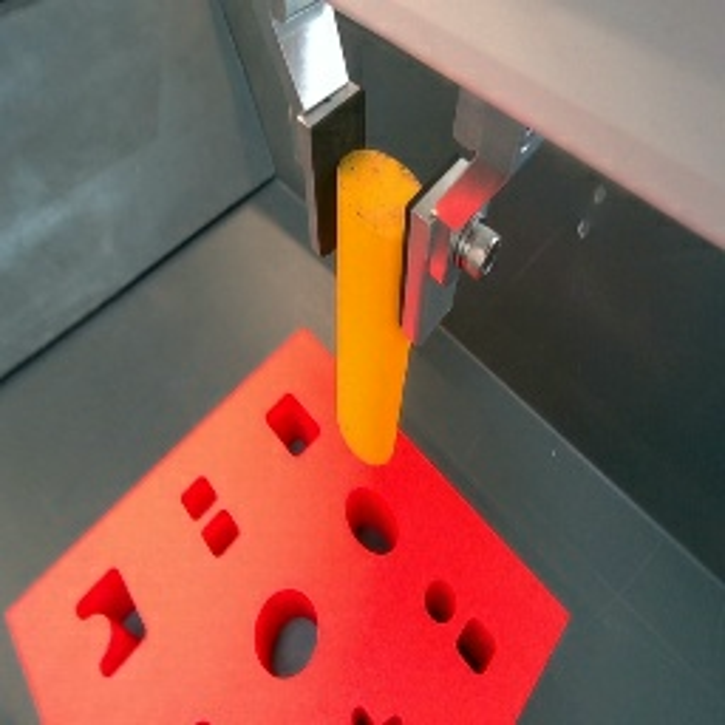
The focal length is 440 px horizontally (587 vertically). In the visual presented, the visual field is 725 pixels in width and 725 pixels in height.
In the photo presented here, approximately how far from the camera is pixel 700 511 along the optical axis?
0.956ft

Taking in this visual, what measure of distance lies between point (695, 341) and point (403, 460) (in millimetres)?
182

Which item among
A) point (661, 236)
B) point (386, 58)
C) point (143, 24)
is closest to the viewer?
point (661, 236)

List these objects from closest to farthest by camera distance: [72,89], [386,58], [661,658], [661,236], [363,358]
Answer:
[363,358] < [661,236] < [661,658] < [386,58] < [72,89]

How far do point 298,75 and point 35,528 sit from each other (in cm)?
33.6

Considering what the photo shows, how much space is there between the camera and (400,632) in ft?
0.798

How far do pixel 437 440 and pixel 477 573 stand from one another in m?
0.106

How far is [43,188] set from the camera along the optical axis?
0.403 metres

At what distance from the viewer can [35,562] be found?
314 millimetres

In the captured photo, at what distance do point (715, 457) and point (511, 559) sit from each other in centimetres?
14.1

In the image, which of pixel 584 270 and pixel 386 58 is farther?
pixel 386 58

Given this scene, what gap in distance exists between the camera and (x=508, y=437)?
0.352 m

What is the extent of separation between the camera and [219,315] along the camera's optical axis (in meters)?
0.415

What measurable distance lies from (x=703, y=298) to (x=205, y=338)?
0.369 m

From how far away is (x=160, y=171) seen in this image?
44.9cm

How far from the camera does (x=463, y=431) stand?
1.164 ft

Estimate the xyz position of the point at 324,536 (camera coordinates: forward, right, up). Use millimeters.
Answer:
(268, -18, -80)

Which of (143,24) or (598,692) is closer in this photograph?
(598,692)

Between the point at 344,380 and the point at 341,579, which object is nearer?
the point at 344,380

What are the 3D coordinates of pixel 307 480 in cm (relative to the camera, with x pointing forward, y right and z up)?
(28.6, -3.0, -5.7)

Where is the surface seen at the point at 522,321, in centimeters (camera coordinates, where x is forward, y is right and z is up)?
(34.3, 13.1, 2.4)

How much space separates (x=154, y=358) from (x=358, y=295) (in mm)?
306

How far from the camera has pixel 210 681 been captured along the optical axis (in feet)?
0.766
